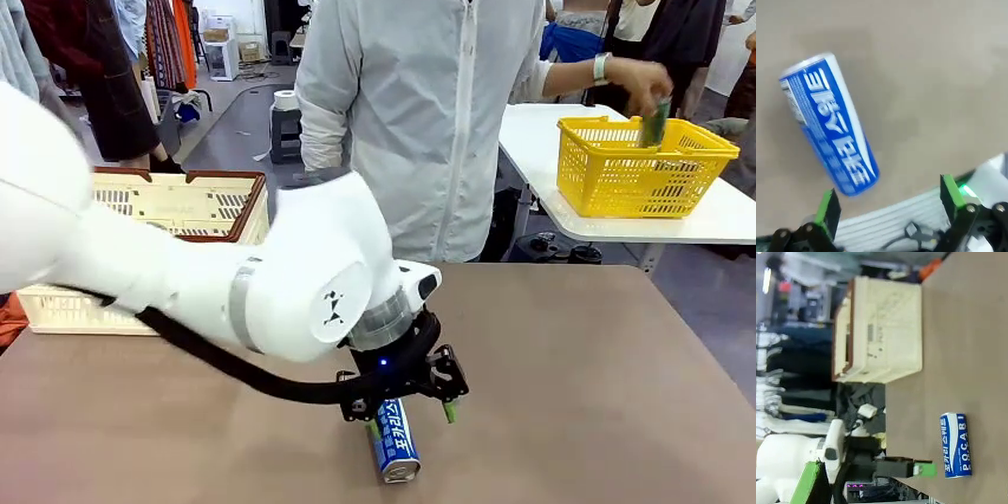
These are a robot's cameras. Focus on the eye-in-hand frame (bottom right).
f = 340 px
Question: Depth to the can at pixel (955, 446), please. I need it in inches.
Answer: 26.1 inches

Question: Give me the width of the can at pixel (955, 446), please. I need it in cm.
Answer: 5.5 centimetres

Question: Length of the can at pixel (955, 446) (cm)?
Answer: 13.0 centimetres

